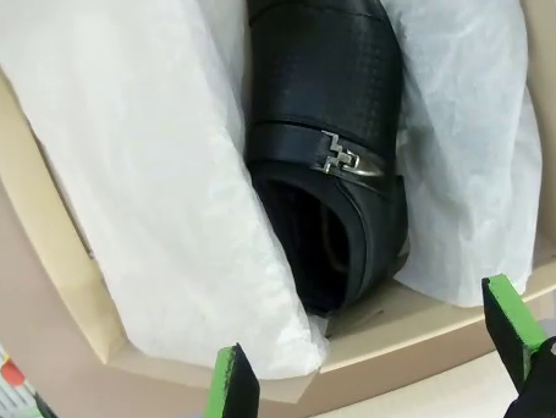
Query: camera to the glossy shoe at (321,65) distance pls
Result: 25.0 cm
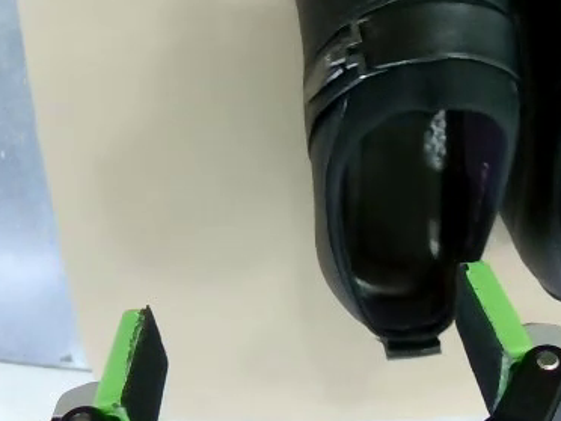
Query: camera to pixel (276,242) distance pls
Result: 30.7 cm
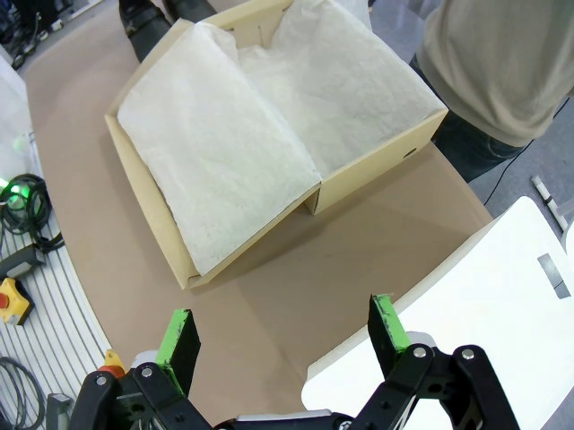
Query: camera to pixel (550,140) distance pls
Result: 149.2 cm
